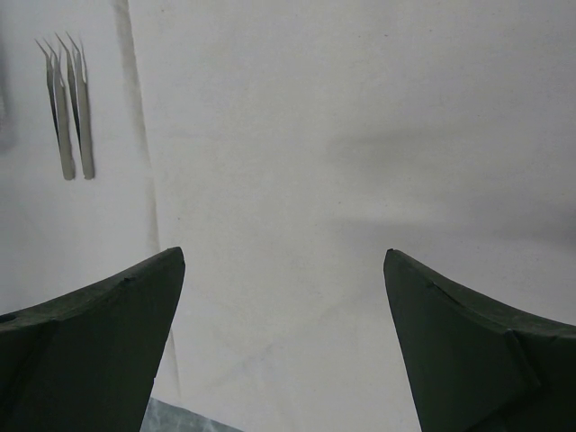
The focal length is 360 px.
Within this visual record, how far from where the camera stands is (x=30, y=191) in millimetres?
363

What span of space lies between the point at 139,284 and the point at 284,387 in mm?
213

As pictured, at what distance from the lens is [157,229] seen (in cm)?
30.0

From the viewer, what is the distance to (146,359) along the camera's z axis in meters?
0.114

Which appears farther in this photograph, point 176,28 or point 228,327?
point 228,327

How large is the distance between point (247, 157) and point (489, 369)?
205 millimetres

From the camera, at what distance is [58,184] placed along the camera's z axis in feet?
1.118

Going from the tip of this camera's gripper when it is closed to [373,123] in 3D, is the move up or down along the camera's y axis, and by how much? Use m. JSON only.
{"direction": "up", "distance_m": 0.072}

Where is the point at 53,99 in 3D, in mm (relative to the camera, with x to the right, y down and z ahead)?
(-218, -103, 316)

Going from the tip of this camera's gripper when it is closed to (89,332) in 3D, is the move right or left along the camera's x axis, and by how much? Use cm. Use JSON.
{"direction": "left", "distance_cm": 4.3}

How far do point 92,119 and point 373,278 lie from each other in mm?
267

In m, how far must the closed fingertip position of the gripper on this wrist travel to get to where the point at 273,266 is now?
0.113

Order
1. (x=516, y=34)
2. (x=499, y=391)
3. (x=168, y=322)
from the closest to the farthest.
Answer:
(x=499, y=391)
(x=168, y=322)
(x=516, y=34)

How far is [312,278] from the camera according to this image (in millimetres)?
249

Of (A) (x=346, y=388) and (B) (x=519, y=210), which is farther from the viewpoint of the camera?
(A) (x=346, y=388)

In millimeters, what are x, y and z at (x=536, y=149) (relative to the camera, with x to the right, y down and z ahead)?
(122, -32, 177)

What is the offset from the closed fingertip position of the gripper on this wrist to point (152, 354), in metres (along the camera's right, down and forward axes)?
(-0.043, 0.029, -0.030)

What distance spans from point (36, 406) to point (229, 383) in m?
0.265

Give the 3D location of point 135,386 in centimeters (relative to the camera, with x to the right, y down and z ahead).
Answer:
(-4.9, 5.2, 10.7)

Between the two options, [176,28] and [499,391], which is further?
[176,28]

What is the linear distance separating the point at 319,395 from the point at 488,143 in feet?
0.698

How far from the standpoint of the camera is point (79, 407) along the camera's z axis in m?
0.080

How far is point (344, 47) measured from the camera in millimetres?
204

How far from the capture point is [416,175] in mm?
204

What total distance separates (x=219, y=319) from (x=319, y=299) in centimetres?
9.7

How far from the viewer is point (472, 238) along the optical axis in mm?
199

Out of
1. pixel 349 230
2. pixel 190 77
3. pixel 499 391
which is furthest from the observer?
pixel 190 77
